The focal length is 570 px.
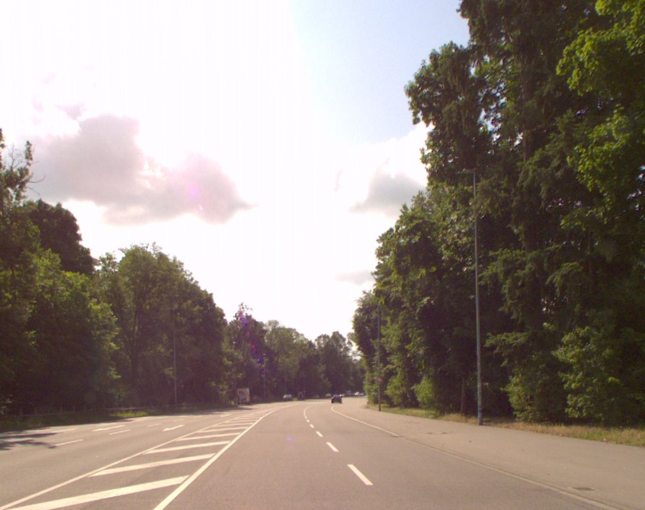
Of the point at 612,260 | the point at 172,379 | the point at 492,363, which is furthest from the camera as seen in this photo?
the point at 172,379

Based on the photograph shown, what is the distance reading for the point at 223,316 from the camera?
3011 inches

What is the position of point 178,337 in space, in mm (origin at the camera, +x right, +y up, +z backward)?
(-17408, -9617, -67083)

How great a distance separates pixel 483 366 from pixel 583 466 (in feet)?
65.1

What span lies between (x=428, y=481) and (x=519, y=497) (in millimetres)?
1931

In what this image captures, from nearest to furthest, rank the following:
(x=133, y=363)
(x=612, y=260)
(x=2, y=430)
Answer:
(x=612, y=260) < (x=2, y=430) < (x=133, y=363)

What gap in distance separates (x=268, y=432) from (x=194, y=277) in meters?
50.3

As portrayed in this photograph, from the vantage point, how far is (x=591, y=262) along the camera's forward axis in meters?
23.0

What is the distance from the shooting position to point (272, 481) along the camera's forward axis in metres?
9.47

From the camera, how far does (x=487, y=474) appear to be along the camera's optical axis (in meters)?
10.6

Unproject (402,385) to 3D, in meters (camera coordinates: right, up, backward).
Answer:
(7.47, -12.18, -54.08)

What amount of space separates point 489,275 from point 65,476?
68.4ft

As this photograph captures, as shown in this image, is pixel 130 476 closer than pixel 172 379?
Yes

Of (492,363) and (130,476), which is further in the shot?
(492,363)

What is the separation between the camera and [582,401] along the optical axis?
20879mm

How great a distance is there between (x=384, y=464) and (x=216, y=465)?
12.2 feet

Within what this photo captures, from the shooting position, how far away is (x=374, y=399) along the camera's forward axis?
7170 cm

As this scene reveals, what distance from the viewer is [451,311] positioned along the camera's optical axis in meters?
34.7

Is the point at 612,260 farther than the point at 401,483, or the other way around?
the point at 612,260

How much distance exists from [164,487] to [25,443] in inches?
433

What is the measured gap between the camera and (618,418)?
1987cm

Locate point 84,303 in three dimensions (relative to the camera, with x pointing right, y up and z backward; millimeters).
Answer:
(-18955, -3628, -44048)

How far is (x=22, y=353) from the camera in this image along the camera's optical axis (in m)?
35.8
